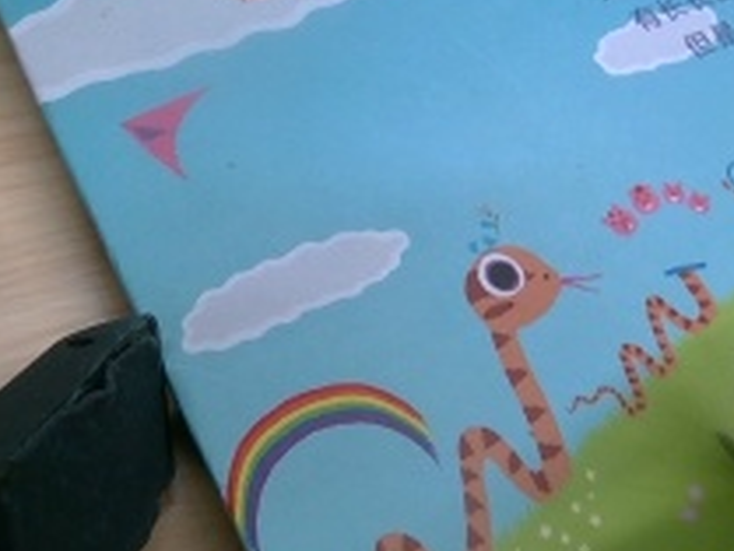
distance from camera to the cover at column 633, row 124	0.109 metres
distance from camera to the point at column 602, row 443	0.088 metres
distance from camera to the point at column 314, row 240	0.097 metres
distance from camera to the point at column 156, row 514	0.086 metres
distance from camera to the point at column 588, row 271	0.098 metres
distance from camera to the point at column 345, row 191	0.100 metres
